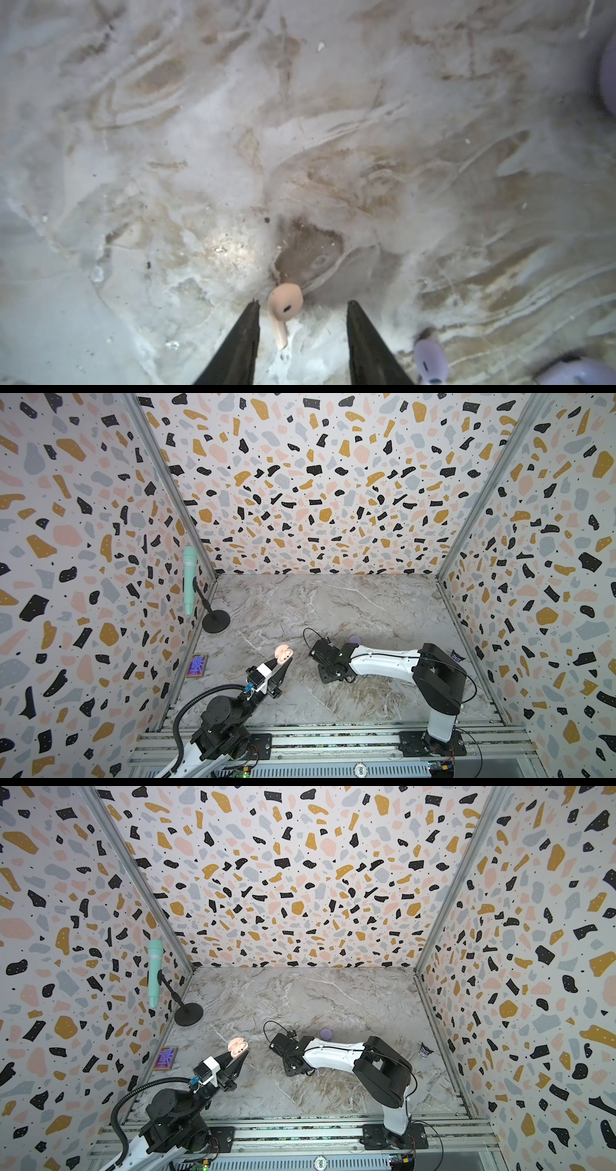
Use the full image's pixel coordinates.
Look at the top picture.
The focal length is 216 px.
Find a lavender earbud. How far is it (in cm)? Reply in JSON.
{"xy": [429, 362], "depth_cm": 10.1}
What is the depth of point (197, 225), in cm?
10.6
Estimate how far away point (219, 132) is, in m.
0.10
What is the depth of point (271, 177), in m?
0.10
